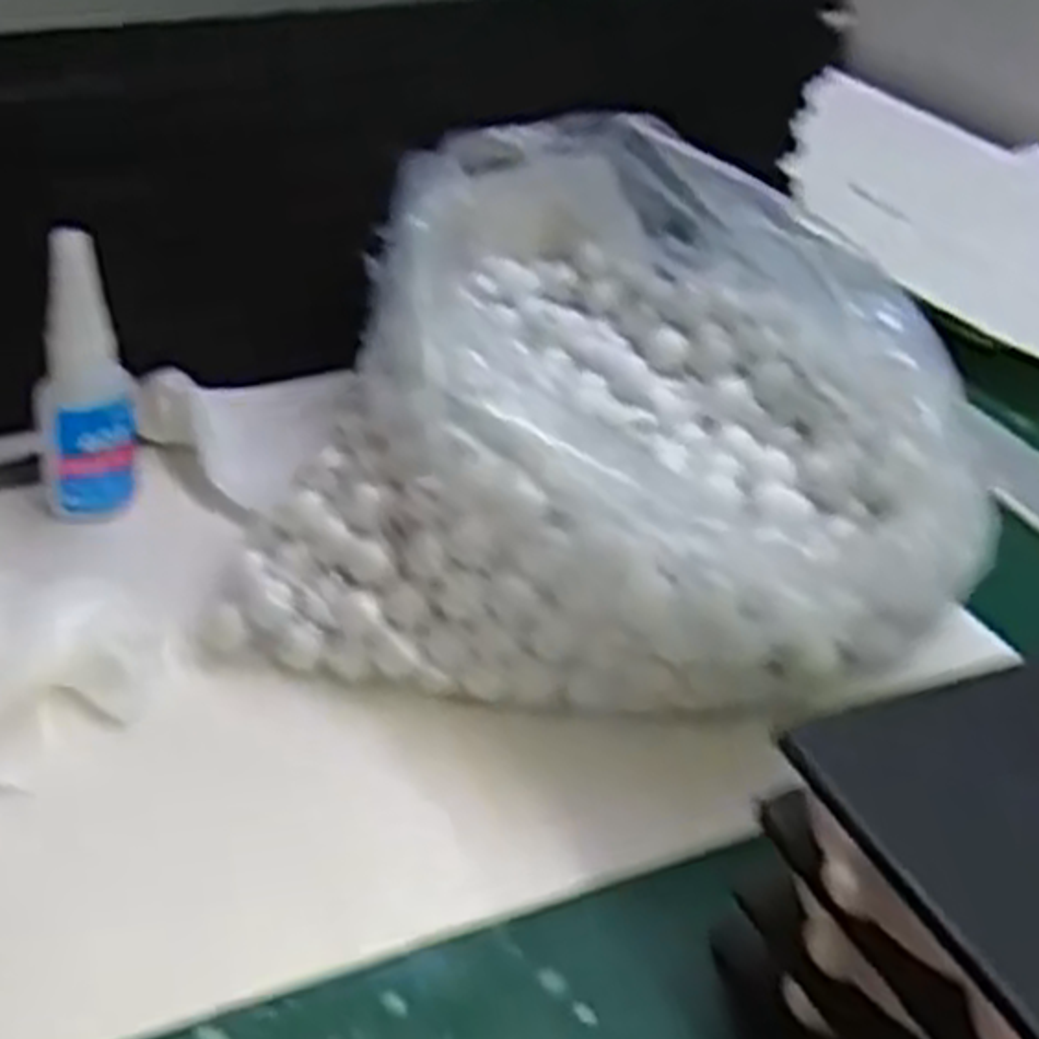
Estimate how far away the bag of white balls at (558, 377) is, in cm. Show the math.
Edges: (249, 530), (999, 530)
Physical size ≈ 26.0 cm
Size in pixels = 999 − 249 = 750 px
Focal length ≈ 1460 px
Distance = focal length × physical size ÷ size in pixels = 1460 × 26.0 ÷ 750 = 50.6 cm
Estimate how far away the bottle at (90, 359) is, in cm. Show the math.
Edges: (70, 226), (94, 520)
Physical size ≈ 10.4 cm
Size in pixels = √((94 − 70)² + (520 − 226)²) = 295 px
Distance = focal length × physical size ÷ size in pixels = 1460 × 10.4 ÷ 295 = 51.5 cm
